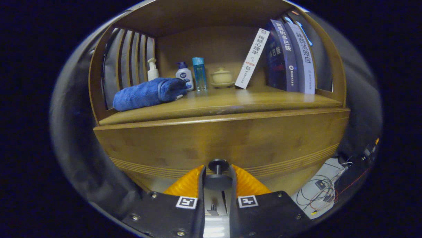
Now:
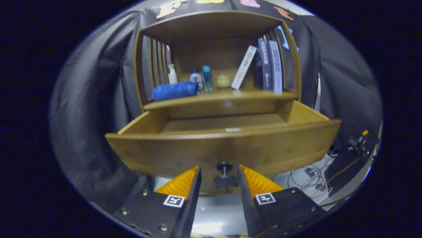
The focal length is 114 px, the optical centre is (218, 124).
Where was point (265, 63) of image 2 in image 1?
[287, 49]
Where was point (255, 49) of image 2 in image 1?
[267, 32]
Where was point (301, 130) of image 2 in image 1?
moved
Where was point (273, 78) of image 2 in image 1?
[301, 72]
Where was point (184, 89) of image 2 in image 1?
[151, 91]
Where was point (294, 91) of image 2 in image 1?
[336, 95]
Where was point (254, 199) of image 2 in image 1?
on the gripper
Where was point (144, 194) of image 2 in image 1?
on the gripper
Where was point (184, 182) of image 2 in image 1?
on the gripper
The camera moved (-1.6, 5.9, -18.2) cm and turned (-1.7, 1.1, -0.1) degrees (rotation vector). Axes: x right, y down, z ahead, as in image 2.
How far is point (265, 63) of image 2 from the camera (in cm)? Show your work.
In image 1: (287, 49)
Lens distortion: too large to triangulate
Estimated depth ≈ 35.8 cm
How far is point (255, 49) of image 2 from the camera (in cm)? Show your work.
In image 1: (267, 32)
Lens distortion: too large to triangulate
Estimated depth ≈ 36.8 cm
